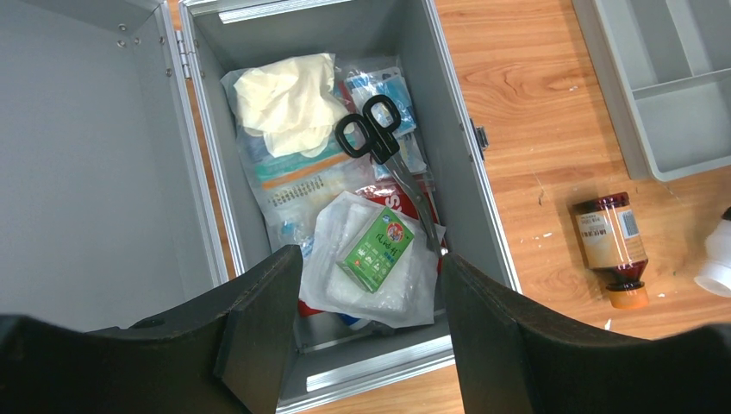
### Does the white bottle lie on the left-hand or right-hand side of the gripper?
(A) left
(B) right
(B) right

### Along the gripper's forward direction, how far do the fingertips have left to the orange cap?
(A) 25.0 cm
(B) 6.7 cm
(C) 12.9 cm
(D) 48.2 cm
(B) 6.7 cm

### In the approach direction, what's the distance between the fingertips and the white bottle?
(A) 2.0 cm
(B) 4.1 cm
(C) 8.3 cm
(C) 8.3 cm

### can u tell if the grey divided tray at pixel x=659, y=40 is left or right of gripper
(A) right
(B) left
(A) right

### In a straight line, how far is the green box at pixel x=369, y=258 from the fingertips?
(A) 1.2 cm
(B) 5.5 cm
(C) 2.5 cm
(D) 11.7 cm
(D) 11.7 cm

